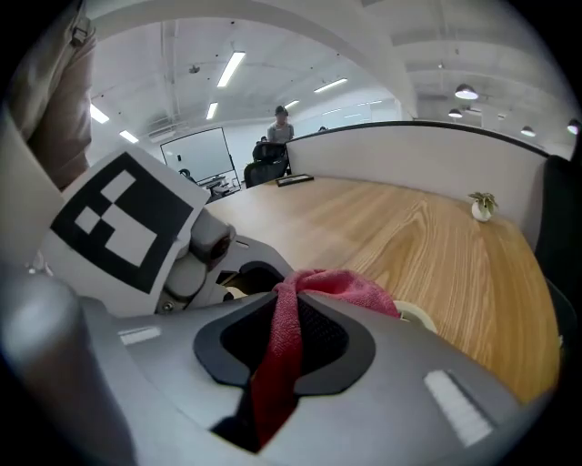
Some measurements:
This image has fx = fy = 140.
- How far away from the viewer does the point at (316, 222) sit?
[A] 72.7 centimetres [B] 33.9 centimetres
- [B]
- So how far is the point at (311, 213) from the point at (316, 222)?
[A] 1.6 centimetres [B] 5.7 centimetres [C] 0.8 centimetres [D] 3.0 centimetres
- [B]
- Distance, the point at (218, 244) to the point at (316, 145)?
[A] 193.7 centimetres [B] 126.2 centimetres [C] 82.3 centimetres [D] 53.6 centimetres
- [C]
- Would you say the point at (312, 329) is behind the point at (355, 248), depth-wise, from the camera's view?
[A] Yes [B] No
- [B]
